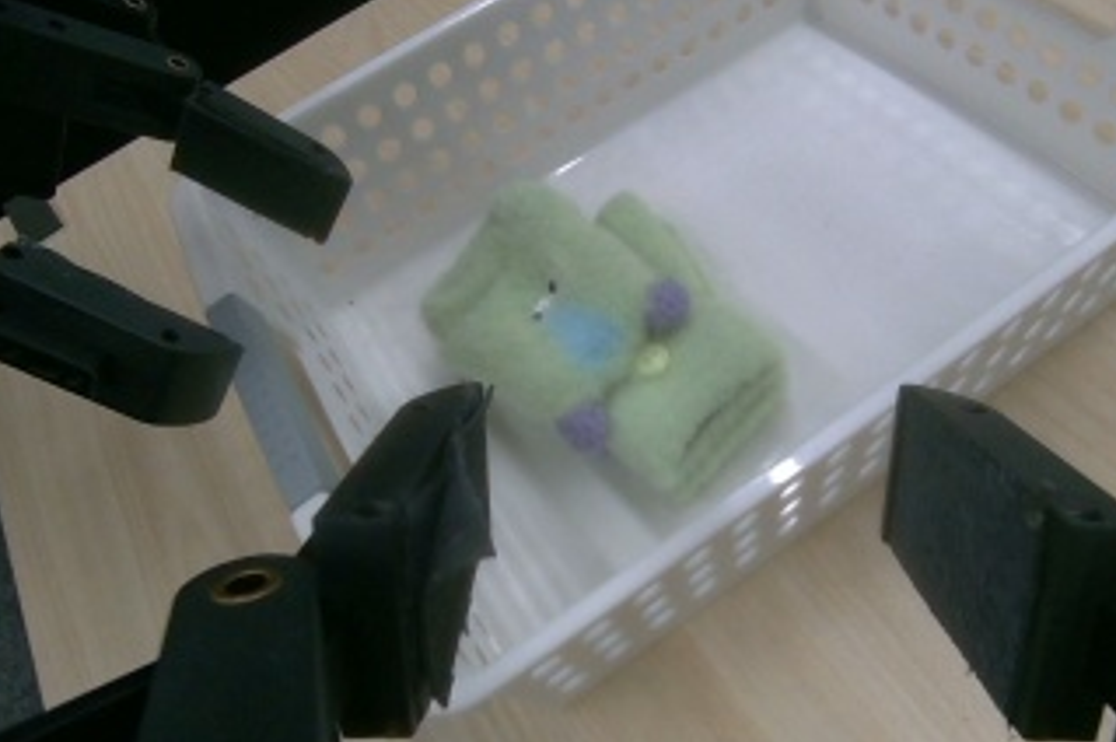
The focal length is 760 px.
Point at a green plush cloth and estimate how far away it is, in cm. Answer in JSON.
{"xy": [575, 309], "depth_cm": 23.5}
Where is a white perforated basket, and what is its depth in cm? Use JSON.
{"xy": [932, 159], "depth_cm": 30.0}
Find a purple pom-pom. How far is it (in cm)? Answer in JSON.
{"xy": [666, 306], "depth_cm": 23.2}
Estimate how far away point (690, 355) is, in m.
0.233
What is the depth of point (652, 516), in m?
0.250
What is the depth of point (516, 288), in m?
0.251
